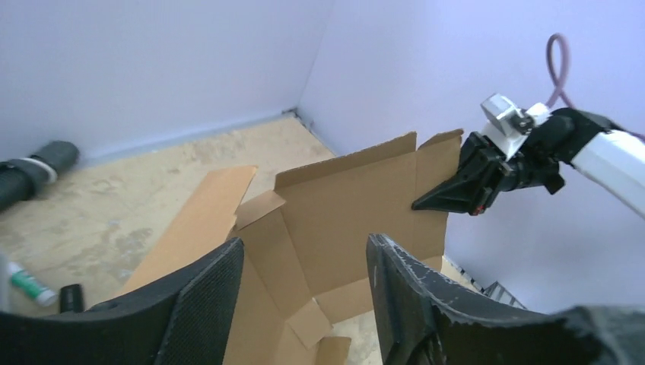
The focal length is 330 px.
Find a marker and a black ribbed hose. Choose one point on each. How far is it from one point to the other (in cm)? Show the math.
Marker: pixel (43, 296), depth ~ 43.8 cm
Black ribbed hose: pixel (25, 175), depth ~ 51.0 cm
Gap across the image ~ 18.9 cm
Depth gap = 51.0 - 43.8 = 7.2 cm
Total distance = sqrt(gap across the image**2 + depth gap**2) = sqrt(18.9**2 + 7.2**2) = 20.2 cm
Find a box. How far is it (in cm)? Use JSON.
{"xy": [339, 199], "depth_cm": 42.0}
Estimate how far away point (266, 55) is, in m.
0.799
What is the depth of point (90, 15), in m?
0.494
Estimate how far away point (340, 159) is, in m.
0.373
